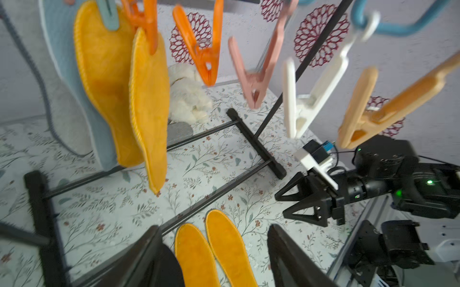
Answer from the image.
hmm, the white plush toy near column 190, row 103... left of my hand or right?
Left

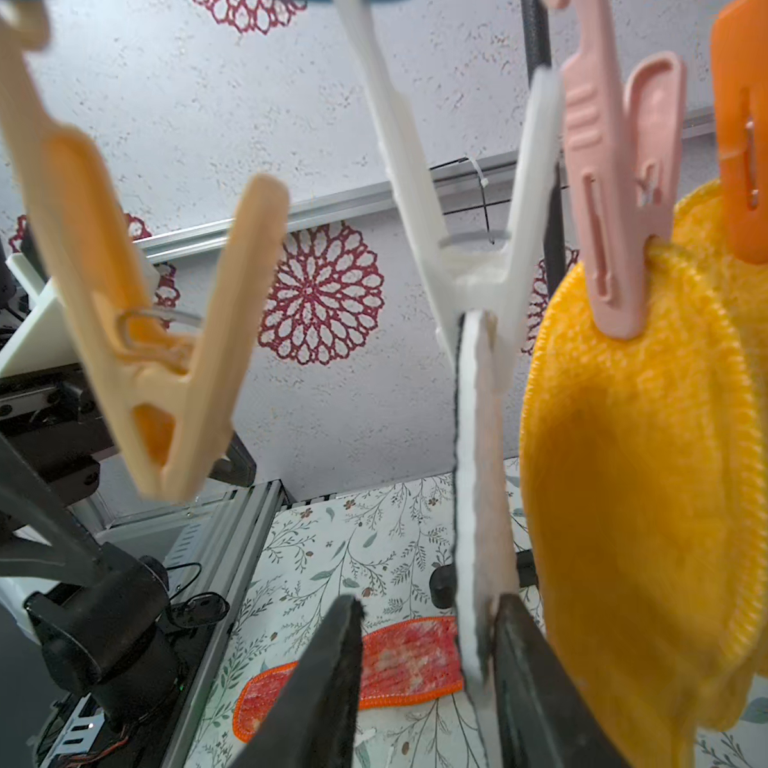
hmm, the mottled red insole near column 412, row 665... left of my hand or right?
Left

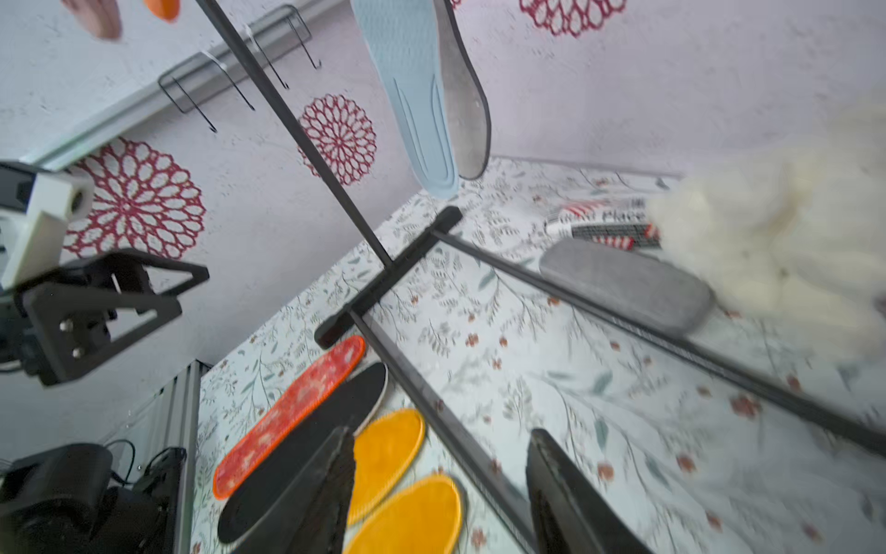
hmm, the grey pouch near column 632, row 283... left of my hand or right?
Right

